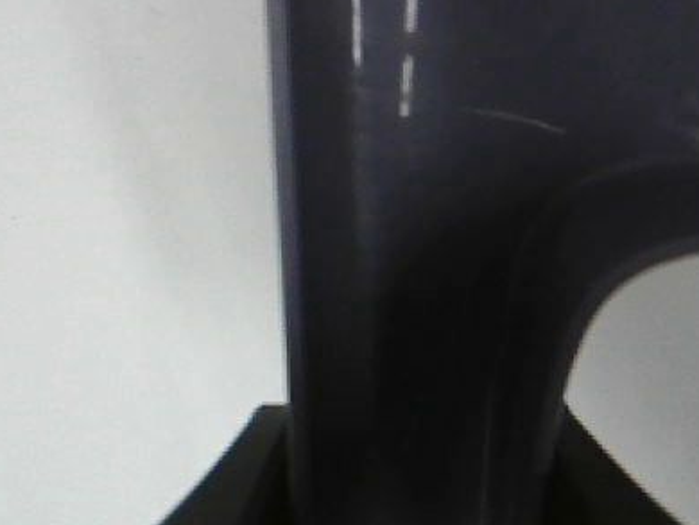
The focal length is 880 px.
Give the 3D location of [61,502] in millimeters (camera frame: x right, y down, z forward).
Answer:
(-73, 61, 233)

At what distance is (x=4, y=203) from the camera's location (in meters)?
0.199

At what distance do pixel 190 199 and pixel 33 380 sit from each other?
2.52 inches

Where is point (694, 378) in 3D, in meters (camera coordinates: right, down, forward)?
(0.073, 0.025, 0.185)

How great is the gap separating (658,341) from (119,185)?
0.390 ft

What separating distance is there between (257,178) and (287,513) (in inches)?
3.73

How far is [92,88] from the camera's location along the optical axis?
18.5cm

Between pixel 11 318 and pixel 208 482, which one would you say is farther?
pixel 11 318

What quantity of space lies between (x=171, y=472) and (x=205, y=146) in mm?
84

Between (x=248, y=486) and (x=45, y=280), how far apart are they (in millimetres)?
126

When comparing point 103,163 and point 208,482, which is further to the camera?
point 103,163

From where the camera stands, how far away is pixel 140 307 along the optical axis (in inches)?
8.01

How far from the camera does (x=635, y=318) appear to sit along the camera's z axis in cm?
18.1

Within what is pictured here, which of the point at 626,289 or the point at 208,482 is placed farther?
the point at 626,289

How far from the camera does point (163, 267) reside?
199mm

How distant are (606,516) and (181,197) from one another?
0.417 feet

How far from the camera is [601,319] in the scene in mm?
182

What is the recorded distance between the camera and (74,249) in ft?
0.657

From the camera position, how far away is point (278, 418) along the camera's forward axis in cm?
11.2

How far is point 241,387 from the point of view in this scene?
208 millimetres

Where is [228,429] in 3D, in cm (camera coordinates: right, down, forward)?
(-2.8, 3.9, 21.4)
